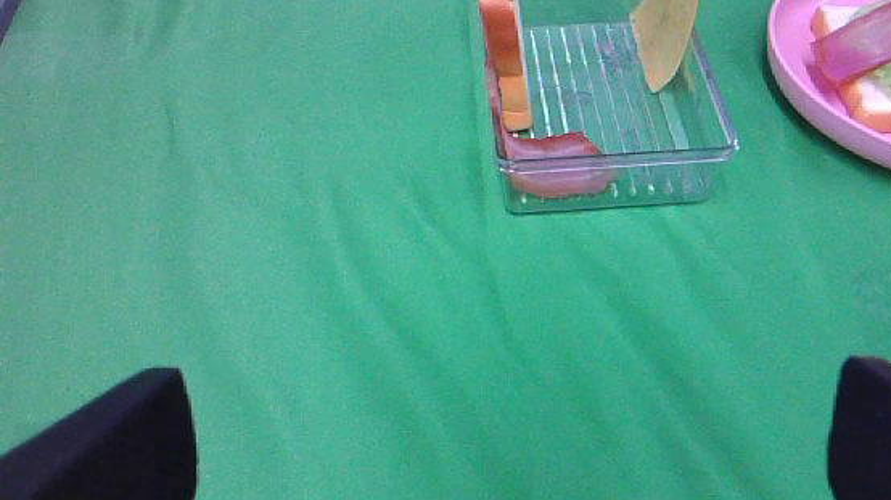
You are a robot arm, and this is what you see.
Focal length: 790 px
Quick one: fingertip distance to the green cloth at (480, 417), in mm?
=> Close to 268 mm.
